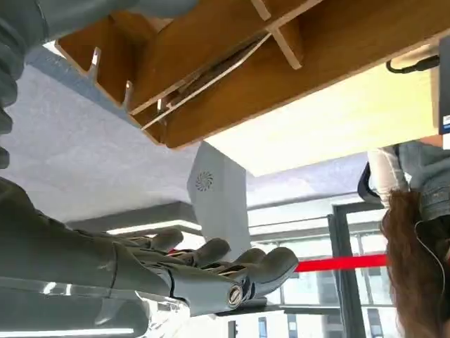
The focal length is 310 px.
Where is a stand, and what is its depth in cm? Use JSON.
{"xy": [217, 189], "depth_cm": 133.9}
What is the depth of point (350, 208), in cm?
342.2
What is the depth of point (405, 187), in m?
0.748
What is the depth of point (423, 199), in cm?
64.8
